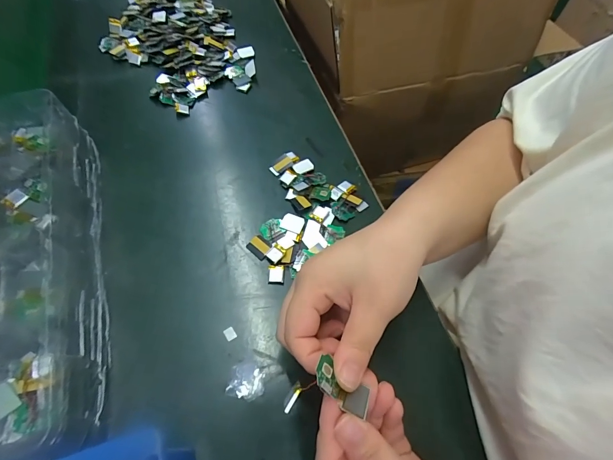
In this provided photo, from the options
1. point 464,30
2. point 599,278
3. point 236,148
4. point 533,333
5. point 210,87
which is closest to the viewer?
point 599,278

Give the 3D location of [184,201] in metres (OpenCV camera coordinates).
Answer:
(-0.129, -0.030, 0.357)

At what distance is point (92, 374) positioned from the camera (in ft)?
0.776

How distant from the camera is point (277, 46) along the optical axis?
20.17 inches

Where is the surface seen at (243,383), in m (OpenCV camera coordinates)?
(-0.049, 0.120, 0.265)

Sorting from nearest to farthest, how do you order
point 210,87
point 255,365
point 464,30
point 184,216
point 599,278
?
point 599,278 → point 255,365 → point 184,216 → point 210,87 → point 464,30

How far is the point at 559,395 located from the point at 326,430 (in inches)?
4.94

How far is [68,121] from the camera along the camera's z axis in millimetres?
332

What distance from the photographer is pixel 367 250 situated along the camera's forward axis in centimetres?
23.0

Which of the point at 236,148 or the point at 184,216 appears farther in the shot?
the point at 236,148

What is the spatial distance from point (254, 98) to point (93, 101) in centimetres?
19.2

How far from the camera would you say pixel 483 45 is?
538mm

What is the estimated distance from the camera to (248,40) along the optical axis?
0.500 metres

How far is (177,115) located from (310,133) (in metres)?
0.161

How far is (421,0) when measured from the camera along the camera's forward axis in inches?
18.15

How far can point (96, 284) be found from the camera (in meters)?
0.276

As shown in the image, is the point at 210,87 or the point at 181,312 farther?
the point at 210,87

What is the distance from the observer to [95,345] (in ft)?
0.828

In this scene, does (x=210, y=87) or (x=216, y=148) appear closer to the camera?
(x=216, y=148)

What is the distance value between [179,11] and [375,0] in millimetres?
284

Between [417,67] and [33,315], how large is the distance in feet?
1.803

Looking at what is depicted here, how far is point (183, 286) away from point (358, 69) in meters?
0.382

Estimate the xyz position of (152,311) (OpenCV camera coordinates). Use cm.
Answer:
(-13.4, 7.1, 29.4)
